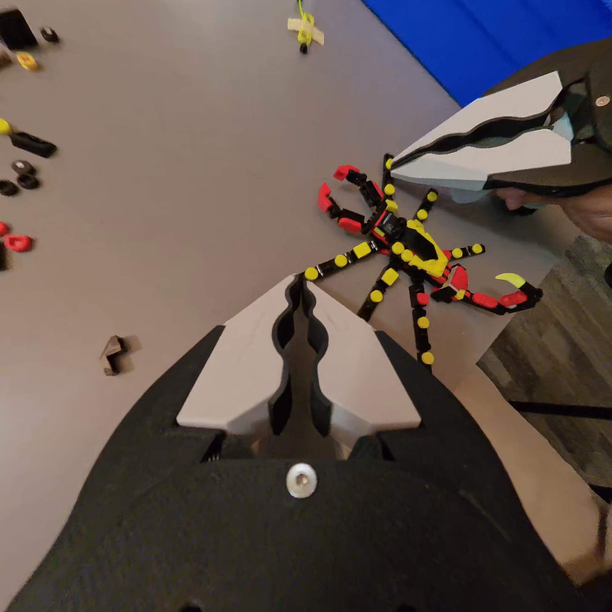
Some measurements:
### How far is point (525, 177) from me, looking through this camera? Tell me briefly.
Point (525, 177) has a depth from the camera of 15.6 centimetres.

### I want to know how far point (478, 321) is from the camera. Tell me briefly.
Point (478, 321) lies at roughly 20.2 centimetres from the camera.

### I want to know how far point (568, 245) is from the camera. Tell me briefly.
From the viewpoint of this photo, point (568, 245) is 26.6 centimetres away.

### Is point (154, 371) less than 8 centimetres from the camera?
nope

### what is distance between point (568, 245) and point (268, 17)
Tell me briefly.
The segment joining point (568, 245) and point (268, 17) has a length of 36.1 centimetres.

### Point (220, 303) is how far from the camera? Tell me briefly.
The depth of point (220, 303) is 14.6 centimetres.

